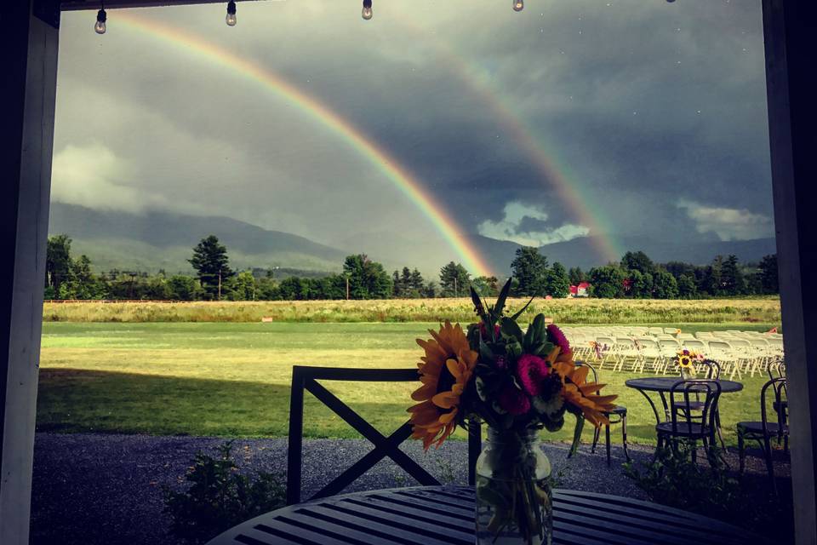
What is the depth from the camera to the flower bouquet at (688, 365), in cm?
440.6
